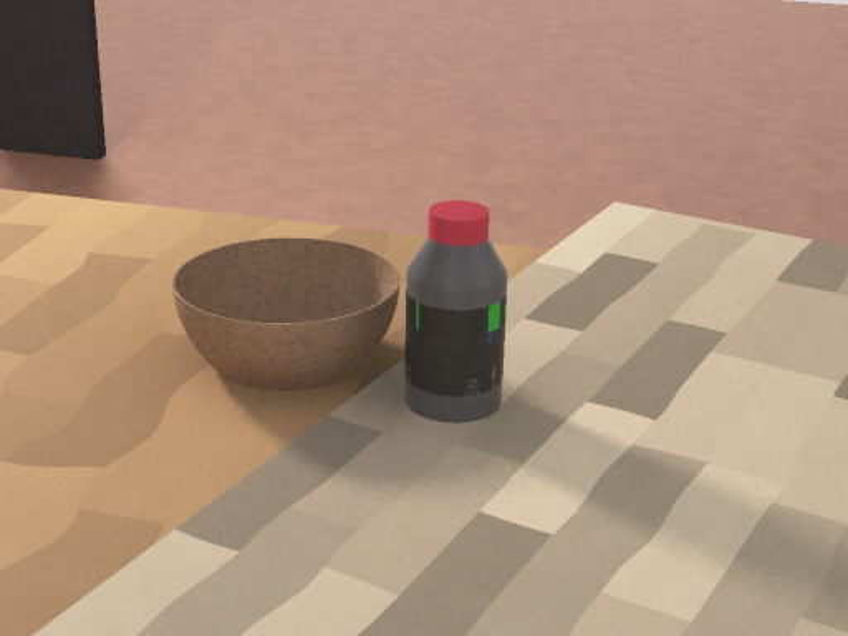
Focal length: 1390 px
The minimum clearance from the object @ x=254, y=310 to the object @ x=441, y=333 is 0.6 inches.
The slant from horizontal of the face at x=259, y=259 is 80 deg.
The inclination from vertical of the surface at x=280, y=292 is 28 deg.
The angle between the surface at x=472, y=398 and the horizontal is 89 deg.
